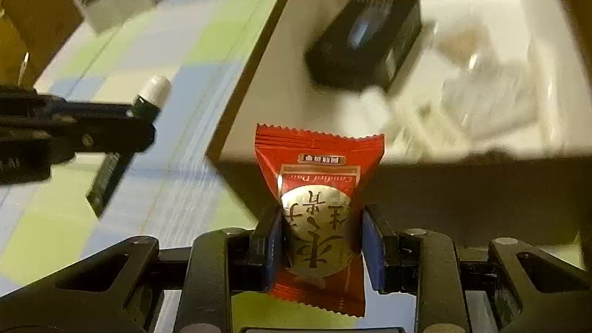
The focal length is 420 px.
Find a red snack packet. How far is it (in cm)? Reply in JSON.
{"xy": [315, 172], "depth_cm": 14.2}
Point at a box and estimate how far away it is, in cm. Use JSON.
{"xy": [534, 187], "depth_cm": 21.3}
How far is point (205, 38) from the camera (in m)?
0.59
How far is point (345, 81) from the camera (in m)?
0.42
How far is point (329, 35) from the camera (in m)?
0.43
